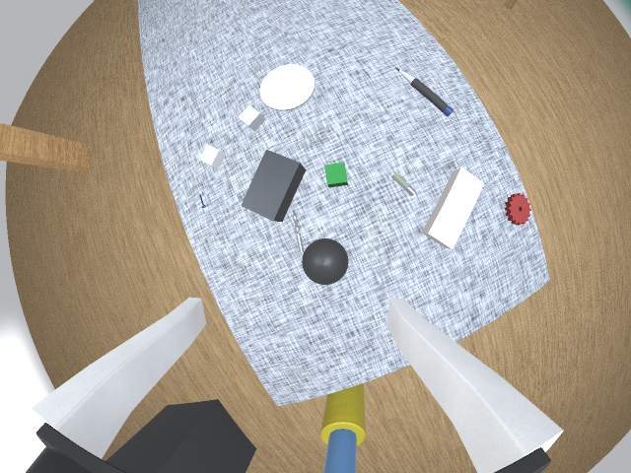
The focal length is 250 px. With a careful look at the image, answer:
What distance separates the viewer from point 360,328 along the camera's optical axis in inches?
15.24

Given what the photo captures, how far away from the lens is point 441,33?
0.896 m

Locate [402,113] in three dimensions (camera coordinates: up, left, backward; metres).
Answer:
(0.202, -0.144, -0.361)

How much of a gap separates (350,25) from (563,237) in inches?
54.93

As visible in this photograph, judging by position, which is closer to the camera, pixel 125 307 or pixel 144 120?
pixel 144 120

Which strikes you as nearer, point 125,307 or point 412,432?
point 412,432

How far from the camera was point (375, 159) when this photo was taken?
0.372 metres

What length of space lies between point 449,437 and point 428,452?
16.9cm

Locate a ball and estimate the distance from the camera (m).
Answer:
[324, 261], 0.323 m

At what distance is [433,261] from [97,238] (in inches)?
74.47

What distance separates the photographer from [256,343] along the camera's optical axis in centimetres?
41.4

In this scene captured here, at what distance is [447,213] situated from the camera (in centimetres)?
32.6

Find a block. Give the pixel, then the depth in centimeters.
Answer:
(273, 186), 34.6 centimeters

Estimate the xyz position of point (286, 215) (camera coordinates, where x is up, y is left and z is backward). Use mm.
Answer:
(34, 46, -396)

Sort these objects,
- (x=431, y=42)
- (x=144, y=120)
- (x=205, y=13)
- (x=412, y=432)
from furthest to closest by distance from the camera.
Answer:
(x=144, y=120) > (x=412, y=432) > (x=205, y=13) > (x=431, y=42)

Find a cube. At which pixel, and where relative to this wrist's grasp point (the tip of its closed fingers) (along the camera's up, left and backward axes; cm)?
(212, 156), offset (17.6, 16.1, -25.2)

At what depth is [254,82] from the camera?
393 mm

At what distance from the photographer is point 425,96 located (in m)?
0.345

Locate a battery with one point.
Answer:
(403, 183)

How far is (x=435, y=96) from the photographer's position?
1.099 feet

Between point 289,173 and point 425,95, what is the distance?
26.5 centimetres
